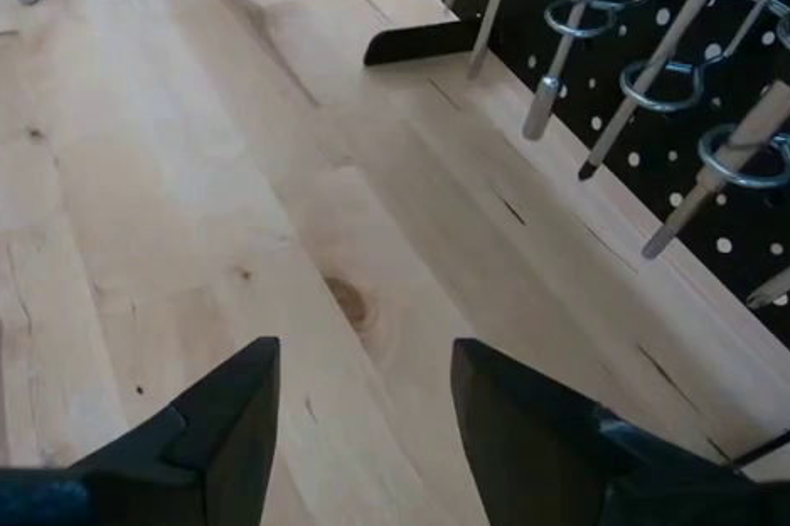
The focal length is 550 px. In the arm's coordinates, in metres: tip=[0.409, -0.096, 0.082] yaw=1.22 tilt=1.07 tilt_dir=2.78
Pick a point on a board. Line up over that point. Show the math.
Board: pixel (197, 209)
Where the gripper would land: (344, 492)
Error right in the picture ≈ -0.062 m
Error up in the picture ≈ 0.118 m
Picture right, in the arm's axes = (cos(yaw), sin(yaw)) = (cos(1.22), sin(1.22)) = (0.344, 0.939)
Picture up, in the arm's axes = (-sin(yaw), cos(yaw)) = (-0.939, 0.344)
Move = error right * picture right + error up * picture up = -0.062 * (0.344, 0.939) + 0.118 * (-0.939, 0.344) = (-0.132, -0.018) m
Target = tip + move = (0.409, -0.096) + (-0.132, -0.018) = (0.277, -0.114) m
Length of the move = sqrt((-0.132)^2 + (-0.018)^2) = 0.133 m
Lined up already (within 0.02 m)? 0.133 >= 0.02, so no
